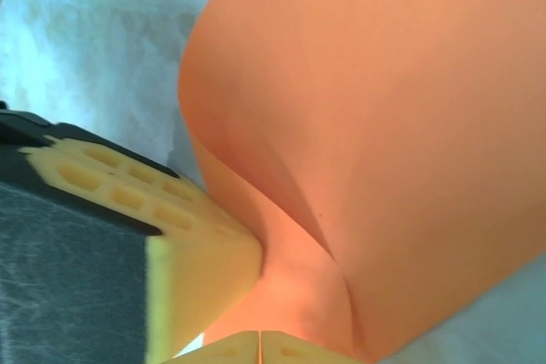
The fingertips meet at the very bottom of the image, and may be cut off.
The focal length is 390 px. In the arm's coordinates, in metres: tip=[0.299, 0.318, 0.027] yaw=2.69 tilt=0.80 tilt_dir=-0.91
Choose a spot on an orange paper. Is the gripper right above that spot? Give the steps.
Orange paper: pixel (379, 106)
Spot straight below the gripper: (306, 324)
Offset right in the image ≈ 0.021 m
Offset up in the image ≈ 0.056 m
Image right, in the arm's axes = (cos(yaw), sin(yaw)) = (cos(2.69), sin(2.69)) = (-0.900, 0.436)
Image up, in the arm's axes = (-sin(yaw), cos(yaw)) = (-0.436, -0.900)
Move = offset right × image right + offset up × image up = 0.021 × (-0.900, 0.436) + 0.056 × (-0.436, -0.900) = (-0.043, -0.041) m
Goal = tip + move = (0.299, 0.318) + (-0.043, -0.041) = (0.256, 0.277) m
Length of the move = √((-0.043)² + (-0.041)²) = 0.059 m
Lined up (within 0.02 m)? 0.059 ≥ 0.02, so no
